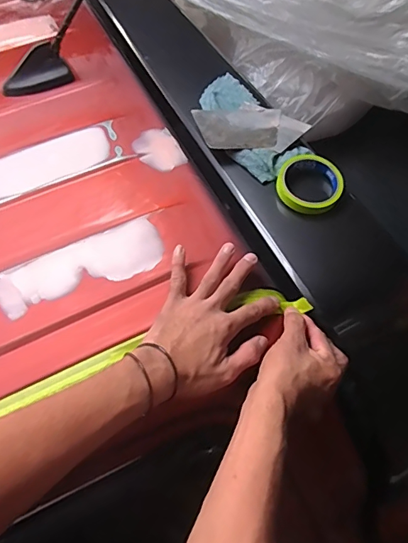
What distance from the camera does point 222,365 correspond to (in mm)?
496

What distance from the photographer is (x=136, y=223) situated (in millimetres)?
620

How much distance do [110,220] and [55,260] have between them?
0.294 ft

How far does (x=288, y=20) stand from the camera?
3.362ft

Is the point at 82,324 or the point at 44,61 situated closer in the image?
the point at 82,324

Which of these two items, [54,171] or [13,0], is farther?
[13,0]

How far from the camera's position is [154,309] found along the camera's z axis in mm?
558

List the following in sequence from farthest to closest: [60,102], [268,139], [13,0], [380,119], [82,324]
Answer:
[380,119], [13,0], [60,102], [268,139], [82,324]

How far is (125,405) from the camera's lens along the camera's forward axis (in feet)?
1.403

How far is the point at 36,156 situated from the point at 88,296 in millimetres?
282

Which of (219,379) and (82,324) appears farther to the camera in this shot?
(82,324)

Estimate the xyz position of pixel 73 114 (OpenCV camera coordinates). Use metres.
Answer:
(-0.219, -0.267, 0.752)

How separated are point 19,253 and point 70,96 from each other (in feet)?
1.088

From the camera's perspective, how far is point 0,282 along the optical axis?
0.593 m

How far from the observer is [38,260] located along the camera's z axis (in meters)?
0.602

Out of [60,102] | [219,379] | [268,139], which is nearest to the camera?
[219,379]

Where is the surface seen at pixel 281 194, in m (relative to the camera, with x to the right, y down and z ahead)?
(0.111, -0.110, 0.624)

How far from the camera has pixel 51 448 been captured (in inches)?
14.75

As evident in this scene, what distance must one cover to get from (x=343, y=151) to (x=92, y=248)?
734 mm

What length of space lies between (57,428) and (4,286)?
267 mm

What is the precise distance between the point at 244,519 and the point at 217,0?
1090 millimetres

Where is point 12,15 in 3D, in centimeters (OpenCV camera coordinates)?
(-44.5, -59.8, 102.6)

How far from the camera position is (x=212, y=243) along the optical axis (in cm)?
61.2
